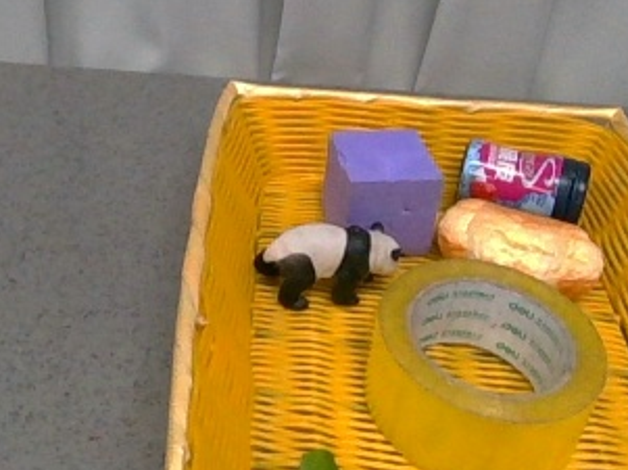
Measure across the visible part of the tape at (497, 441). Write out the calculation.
Real size ≈ 10.1 cm
Edges: (371, 344), (591, 404)
Size in the image = √((591 - 371)² + (404 - 344)²) = 228 px
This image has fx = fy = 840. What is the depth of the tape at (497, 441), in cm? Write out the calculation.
Distance = focal length · real size / size in the image = 840 · 10.1 / 228 = 37.2 cm
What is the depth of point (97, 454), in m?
0.405
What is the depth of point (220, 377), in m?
0.392
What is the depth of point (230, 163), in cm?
53.9
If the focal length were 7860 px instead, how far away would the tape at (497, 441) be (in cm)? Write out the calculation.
Distance = focal length · real size / size in the image = 7860 · 10.1 / 228 = 348.2 cm
